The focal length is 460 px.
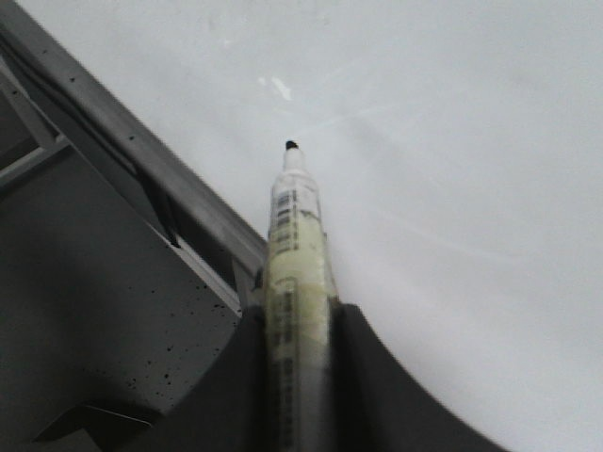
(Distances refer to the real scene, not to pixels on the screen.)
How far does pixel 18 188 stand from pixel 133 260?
37.9 cm

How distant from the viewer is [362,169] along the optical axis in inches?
8.56

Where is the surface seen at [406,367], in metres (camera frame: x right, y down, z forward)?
(0.047, 0.071, 0.217)

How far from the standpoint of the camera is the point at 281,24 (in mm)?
228

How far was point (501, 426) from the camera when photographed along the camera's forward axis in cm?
20.2

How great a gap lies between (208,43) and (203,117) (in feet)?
0.126

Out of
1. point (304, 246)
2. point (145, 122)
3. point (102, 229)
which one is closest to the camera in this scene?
point (304, 246)

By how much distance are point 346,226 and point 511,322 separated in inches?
3.25

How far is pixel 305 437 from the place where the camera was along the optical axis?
0.270ft

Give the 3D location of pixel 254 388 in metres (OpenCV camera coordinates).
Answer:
(-0.009, 0.029, 0.078)

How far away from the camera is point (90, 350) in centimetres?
105.5

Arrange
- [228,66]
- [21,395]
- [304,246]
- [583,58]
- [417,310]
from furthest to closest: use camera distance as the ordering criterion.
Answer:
[21,395] > [228,66] > [417,310] > [583,58] > [304,246]

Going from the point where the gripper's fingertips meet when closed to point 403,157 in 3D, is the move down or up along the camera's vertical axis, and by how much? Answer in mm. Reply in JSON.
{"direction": "up", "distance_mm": 58}

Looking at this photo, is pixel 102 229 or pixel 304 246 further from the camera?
pixel 102 229

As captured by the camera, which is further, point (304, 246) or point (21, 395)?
point (21, 395)

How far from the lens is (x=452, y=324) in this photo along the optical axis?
0.677ft

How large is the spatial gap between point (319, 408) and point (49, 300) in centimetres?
119.1

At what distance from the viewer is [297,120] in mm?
229

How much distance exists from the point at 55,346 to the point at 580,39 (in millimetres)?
1163

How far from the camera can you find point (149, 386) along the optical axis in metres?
1.026

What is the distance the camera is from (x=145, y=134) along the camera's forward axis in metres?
0.270

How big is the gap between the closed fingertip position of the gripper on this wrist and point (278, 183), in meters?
0.045

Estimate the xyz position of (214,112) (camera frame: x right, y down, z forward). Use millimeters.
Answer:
(-49, -56, 250)

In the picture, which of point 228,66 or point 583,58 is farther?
point 228,66

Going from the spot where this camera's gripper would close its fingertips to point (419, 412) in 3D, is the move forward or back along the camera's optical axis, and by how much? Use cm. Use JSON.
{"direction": "back", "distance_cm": 4.7}

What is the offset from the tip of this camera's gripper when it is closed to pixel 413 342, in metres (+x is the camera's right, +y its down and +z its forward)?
(0.049, 0.027, 0.098)

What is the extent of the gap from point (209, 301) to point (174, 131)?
90.3cm
